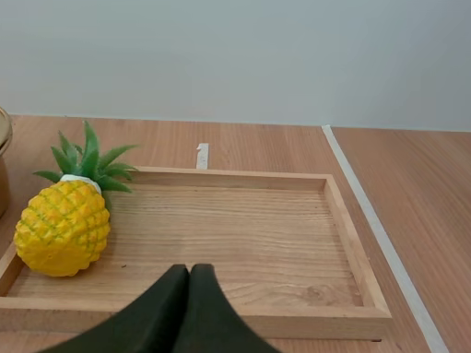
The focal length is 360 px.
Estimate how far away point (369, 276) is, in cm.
25.0
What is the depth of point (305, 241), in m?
0.294
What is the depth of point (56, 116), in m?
0.468
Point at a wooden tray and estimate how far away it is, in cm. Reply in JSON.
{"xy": [277, 235], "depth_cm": 29.8}
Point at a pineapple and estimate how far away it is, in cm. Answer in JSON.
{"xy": [62, 228], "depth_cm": 22.0}
